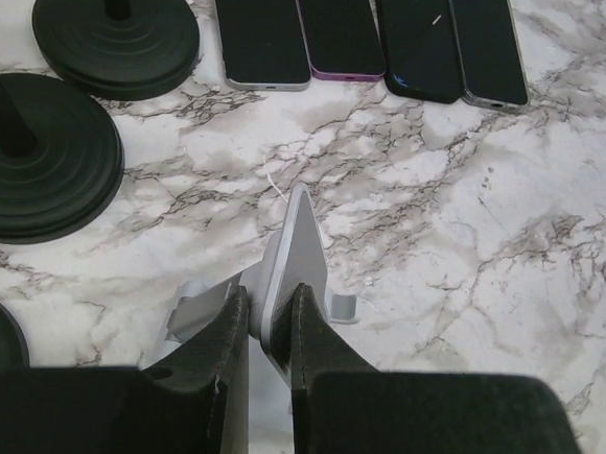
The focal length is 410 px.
the phone at [338, 19] fingertip range ... 30 cm
measured fingertip distance to the black pole stand at [119, 43] ... 23 cm
